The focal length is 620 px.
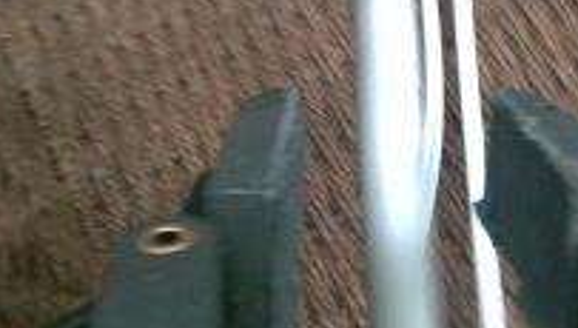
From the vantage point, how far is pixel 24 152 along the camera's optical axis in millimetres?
209

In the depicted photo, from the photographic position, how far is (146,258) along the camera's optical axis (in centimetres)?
7.0

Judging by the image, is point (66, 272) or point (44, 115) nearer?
point (66, 272)

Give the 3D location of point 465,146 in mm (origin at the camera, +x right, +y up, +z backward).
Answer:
(67, 6, -229)

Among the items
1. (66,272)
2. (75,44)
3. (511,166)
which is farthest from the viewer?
(75,44)

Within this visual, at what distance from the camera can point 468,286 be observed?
22.0 cm

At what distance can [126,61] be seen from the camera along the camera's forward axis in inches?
9.72

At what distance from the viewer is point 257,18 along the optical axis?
24.6 cm

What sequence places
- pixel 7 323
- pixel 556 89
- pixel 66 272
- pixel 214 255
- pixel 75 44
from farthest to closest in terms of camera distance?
pixel 75 44, pixel 556 89, pixel 66 272, pixel 7 323, pixel 214 255

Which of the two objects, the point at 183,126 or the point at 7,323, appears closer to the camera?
the point at 7,323

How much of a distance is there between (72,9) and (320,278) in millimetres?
146

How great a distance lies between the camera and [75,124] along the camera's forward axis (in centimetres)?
24.2

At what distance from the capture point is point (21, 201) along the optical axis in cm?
18.3

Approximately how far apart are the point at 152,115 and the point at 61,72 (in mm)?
42

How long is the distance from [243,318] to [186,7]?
193 millimetres

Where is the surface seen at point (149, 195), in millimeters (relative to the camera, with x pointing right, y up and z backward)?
(-50, -11, -232)

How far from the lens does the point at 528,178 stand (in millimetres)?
87

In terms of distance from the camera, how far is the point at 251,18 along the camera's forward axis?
0.246 m

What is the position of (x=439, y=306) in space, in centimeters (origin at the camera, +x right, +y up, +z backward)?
(5.3, -5.0, -22.0)

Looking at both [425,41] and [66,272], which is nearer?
[66,272]

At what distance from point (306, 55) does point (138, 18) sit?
0.231ft

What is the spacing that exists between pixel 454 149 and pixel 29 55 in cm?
17.0

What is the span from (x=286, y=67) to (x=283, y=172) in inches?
6.44
